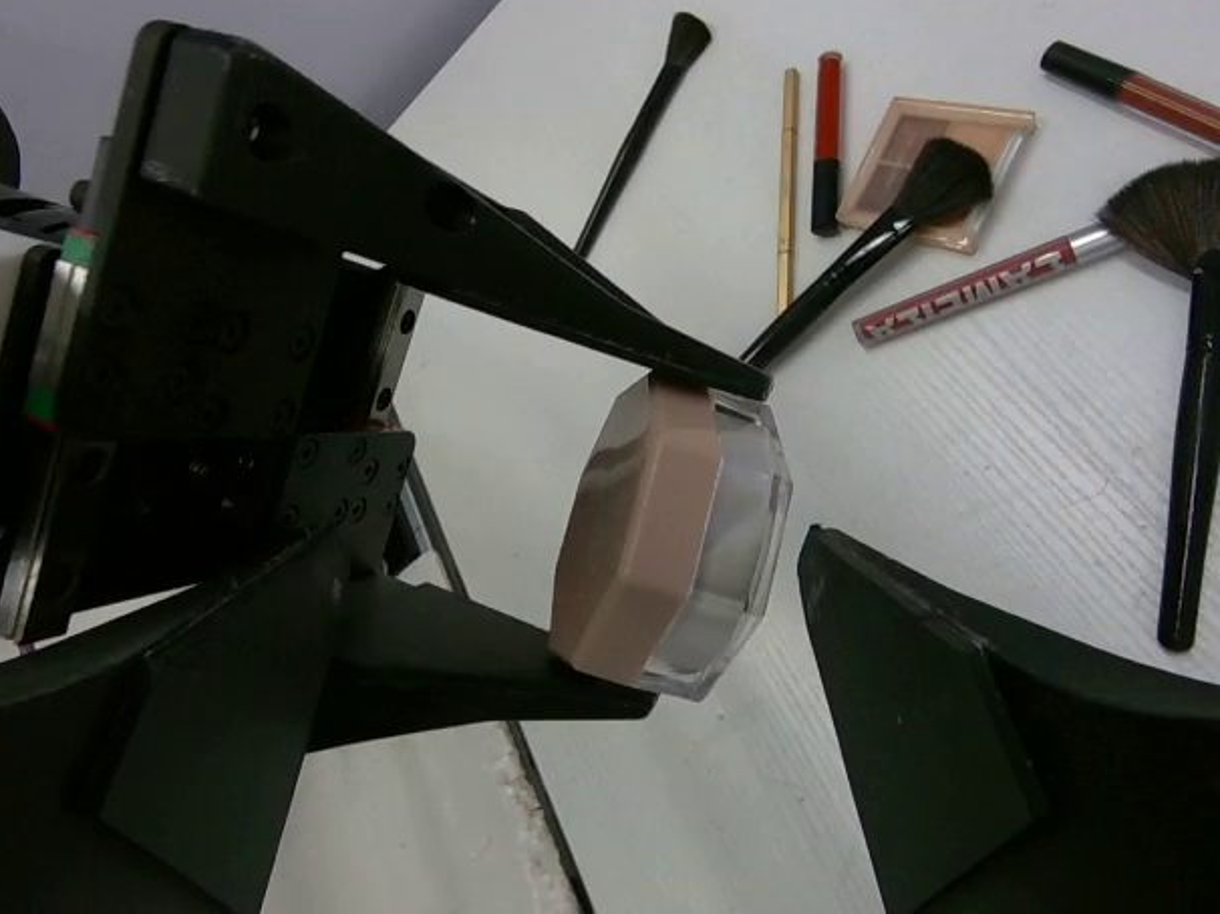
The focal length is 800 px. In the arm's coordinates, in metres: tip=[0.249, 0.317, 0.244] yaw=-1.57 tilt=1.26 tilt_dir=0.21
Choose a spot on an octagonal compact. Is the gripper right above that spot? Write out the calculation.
Octagonal compact: at (667, 536)
Spot straight below the gripper: (597, 547)
Gap right in the picture ≈ 0.018 m
Gap up in the picture ≈ 0.000 m
Picture right, in the arm's axes = (cos(yaw), sin(yaw)) = (cos(-1.57), sin(-1.57)) = (0.001, -1.000)
Picture up, in the arm's axes = (-sin(yaw), cos(yaw)) = (1.000, 0.001)
Move = gap right · picture right + gap up · picture up = 0.018 · (0.001, -1.000) + 0.000 · (1.000, 0.001) = (0.000, -0.018) m
Target = tip + move = (0.249, 0.317) + (0.000, -0.018) = (0.249, 0.299) m
Length of the move = √(0.000² + (-0.018)²) = 0.018 m
Lined up (within 0.02 m)? 0.018 < 0.02, so yes
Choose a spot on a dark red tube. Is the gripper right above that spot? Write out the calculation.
Dark red tube: at (1140, 95)
Spot straight below the gripper: (597, 547)
Gap right in the picture ≈ 0.131 m
Gap up in the picture ≈ 0.209 m
Picture right, in the arm's axes = (cos(yaw), sin(yaw)) = (cos(-1.57), sin(-1.57)) = (0.001, -1.000)
Picture up, in the arm's axes = (-sin(yaw), cos(yaw)) = (1.000, 0.001)
Move = gap right · picture right + gap up · picture up = 0.131 · (0.001, -1.000) + 0.209 · (1.000, 0.001) = (0.209, -0.131) m
Target = tip + move = (0.249, 0.317) + (0.209, -0.131) = (0.458, 0.186) m
Length of the move = √(0.209² + (-0.131)²) = 0.247 m
Lined up (within 0.02 m)? 0.247 ≥ 0.02, so no
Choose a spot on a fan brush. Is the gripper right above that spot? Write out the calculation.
Fan brush: at (1190, 351)
Spot straight below the gripper: (597, 547)
Gap right in the picture ≈ 0.124 m
Gap up in the picture ≈ 0.096 m
Picture right, in the arm's axes = (cos(yaw), sin(yaw)) = (cos(-1.57), sin(-1.57)) = (0.001, -1.000)
Picture up, in the arm's axes = (-sin(yaw), cos(yaw)) = (1.000, 0.001)
Move = gap right · picture right + gap up · picture up = 0.124 · (0.001, -1.000) + 0.096 · (1.000, 0.001) = (0.096, -0.124) m
Target = tip + move = (0.249, 0.317) + (0.096, -0.124) = (0.345, 0.193) m
Length of the move = √(0.096² + (-0.124)²) = 0.157 m
Lined up (within 0.02 m)? 0.157 ≥ 0.02, so no
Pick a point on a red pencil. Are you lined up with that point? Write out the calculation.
Red pencil: at (828, 139)
Spot straight below the gripper: (597, 547)
Gap right in the picture ≈ 0.005 m
Gap up in the picture ≈ 0.244 m
Picture right, in the arm's axes = (cos(yaw), sin(yaw)) = (cos(-1.57), sin(-1.57)) = (0.001, -1.000)
Picture up, in the arm's axes = (-sin(yaw), cos(yaw)) = (1.000, 0.001)
Move = gap right · picture right + gap up · picture up = 0.005 · (0.001, -1.000) + 0.244 · (1.000, 0.001) = (0.244, -0.005) m
Target = tip + move = (0.249, 0.317) + (0.244, -0.005) = (0.493, 0.312) m
Length of the move = √(0.244² + (-0.005)²) = 0.244 m
Lined up (within 0.02 m)? 0.244 ≥ 0.02, so no
